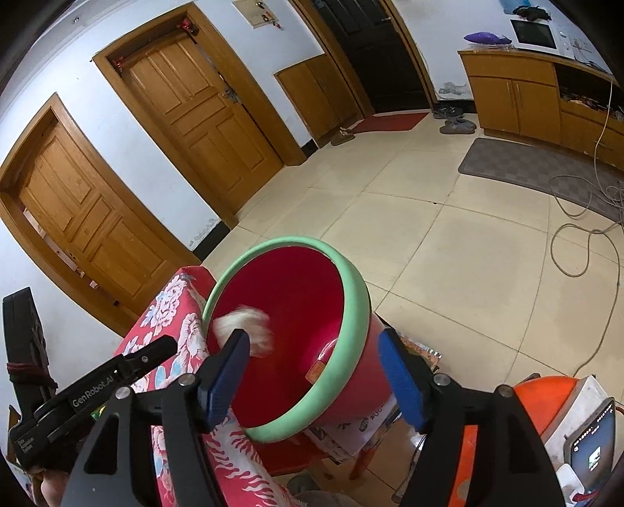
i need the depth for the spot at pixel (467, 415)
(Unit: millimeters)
61 mm

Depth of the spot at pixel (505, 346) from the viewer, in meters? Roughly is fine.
0.49 m

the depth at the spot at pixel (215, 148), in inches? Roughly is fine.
70 in

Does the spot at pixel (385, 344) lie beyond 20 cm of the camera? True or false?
false

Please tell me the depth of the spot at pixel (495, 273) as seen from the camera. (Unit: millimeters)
626 mm

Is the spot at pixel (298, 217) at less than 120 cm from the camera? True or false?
false

